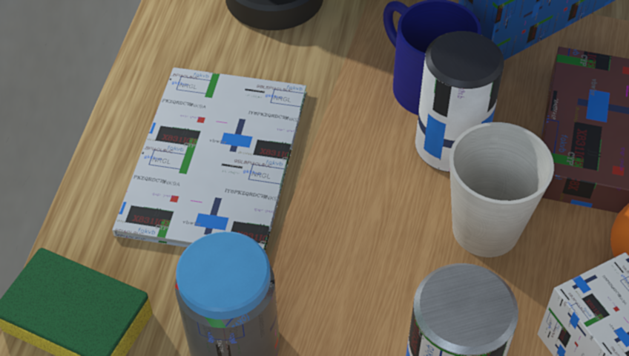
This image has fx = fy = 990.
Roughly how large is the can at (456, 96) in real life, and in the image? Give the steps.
True size ≈ 13.1 cm
Endpoints: (442, 170), (470, 31)
Apparent size = √((470 - 442)² + (170 - 31)²) = 142 px
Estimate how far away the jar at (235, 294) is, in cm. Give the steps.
True size ≈ 7.1 cm
Endpoints: (176, 299), (275, 291)
Apparent size = √((275 - 176)² + (299 - 291)²) = 99 px
Distance = focal length · true size / apparent size = 990 · 7.1 / 99 = 71.0 cm
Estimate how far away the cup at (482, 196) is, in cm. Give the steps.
True size ≈ 11.4 cm
Endpoints: (457, 242), (521, 127)
Apparent size = √((521 - 457)² + (242 - 127)²) = 132 px
Distance = focal length · true size / apparent size = 990 · 11.4 / 132 = 85.5 cm
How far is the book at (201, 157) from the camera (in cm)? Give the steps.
True size ≈ 13.6 cm
Endpoints: (144, 143), (283, 179)
Apparent size = √((283 - 144)² + (179 - 143)²) = 144 px
Distance = focal length · true size / apparent size = 990 · 13.6 / 144 = 93.5 cm
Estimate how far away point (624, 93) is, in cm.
91.3
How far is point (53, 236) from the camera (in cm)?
86.8
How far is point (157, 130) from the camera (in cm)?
92.7
